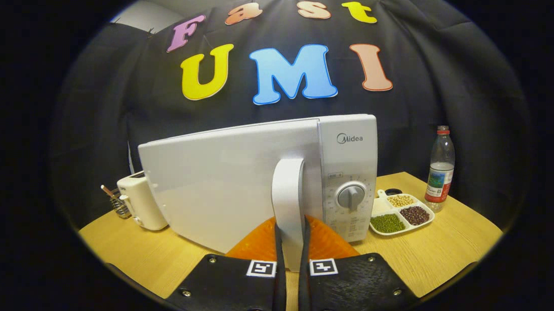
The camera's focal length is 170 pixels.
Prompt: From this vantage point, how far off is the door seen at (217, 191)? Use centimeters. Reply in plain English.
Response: From where the picture was taken, the door seen at (217, 191) is about 16.7 centimeters away.

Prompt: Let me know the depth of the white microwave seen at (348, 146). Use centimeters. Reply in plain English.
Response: In camera coordinates, the white microwave seen at (348, 146) has a depth of 16.8 centimeters.

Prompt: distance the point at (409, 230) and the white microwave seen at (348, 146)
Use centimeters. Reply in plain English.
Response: The vector from the point at (409, 230) to the white microwave seen at (348, 146) has a length of 22.0 centimeters.

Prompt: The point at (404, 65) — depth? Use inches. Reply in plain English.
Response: The depth of the point at (404, 65) is 19.1 inches.

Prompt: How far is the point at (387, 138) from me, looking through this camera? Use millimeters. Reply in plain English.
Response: The range from the camera to the point at (387, 138) is 564 millimeters.

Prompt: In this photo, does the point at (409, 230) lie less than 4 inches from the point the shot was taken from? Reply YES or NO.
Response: NO.

